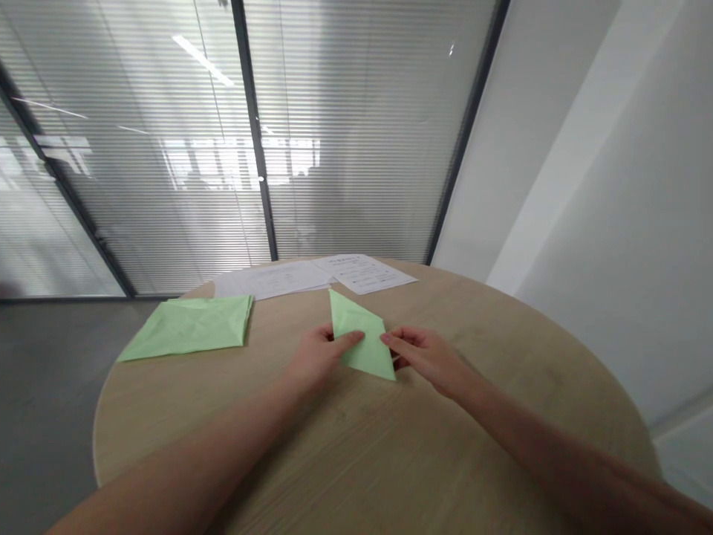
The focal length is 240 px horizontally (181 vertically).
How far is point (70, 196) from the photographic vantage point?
1138mm

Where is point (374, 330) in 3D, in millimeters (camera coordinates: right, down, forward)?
(24, 122, 350)

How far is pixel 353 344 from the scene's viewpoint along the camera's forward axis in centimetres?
33.3

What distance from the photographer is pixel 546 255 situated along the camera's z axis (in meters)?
1.19

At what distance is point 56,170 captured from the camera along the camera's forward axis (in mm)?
1060

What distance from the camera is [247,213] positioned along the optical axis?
3.74 m

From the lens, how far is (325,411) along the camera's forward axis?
12.24 inches

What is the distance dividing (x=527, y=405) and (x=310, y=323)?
376 mm

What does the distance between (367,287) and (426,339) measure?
34.1cm

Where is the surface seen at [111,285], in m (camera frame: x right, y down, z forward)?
(-1.835, 0.180, 1.554)

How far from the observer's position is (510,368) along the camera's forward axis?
415 mm

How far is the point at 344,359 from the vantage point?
0.34 metres

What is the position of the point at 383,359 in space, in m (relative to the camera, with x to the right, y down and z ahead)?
(0.035, 0.168, 0.335)

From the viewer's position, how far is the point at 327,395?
33.2 centimetres

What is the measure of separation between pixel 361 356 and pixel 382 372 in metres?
0.04

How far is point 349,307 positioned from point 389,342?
0.08 m
